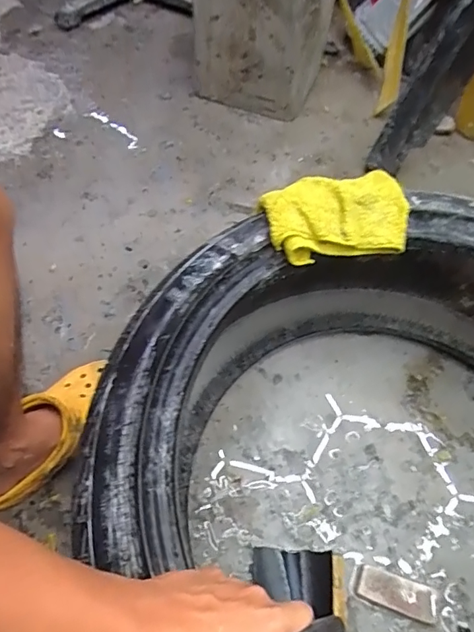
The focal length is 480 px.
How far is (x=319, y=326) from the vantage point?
29.23 inches

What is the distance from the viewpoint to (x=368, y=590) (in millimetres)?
568

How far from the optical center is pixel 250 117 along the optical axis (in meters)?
1.067

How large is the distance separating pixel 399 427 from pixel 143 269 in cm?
48.5

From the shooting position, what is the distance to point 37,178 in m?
0.957

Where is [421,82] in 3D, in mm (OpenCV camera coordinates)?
(324, -409, 852)

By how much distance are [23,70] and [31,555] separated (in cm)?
114.0

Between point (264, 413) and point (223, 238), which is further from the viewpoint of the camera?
point (264, 413)

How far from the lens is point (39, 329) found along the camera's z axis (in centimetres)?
75.8

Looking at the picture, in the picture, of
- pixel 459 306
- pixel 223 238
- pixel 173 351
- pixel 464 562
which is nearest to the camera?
pixel 173 351

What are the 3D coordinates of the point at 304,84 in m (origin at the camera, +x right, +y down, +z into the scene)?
(0.144, -0.491, 1.034)

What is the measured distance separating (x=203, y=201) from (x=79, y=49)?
2.102 feet

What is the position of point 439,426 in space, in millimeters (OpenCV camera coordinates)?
(294, 162, 692)

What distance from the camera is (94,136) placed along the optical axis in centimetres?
101.0

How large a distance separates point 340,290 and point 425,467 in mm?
291

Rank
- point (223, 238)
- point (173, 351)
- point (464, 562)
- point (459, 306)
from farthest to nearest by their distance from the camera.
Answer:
point (459, 306) > point (464, 562) > point (223, 238) > point (173, 351)

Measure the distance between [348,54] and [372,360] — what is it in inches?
35.35

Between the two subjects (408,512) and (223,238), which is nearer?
(223,238)

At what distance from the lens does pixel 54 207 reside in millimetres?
901

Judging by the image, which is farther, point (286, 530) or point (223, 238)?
point (286, 530)

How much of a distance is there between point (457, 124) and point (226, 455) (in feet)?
2.920

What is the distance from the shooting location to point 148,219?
0.889m

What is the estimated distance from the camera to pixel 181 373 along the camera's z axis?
1.509 ft
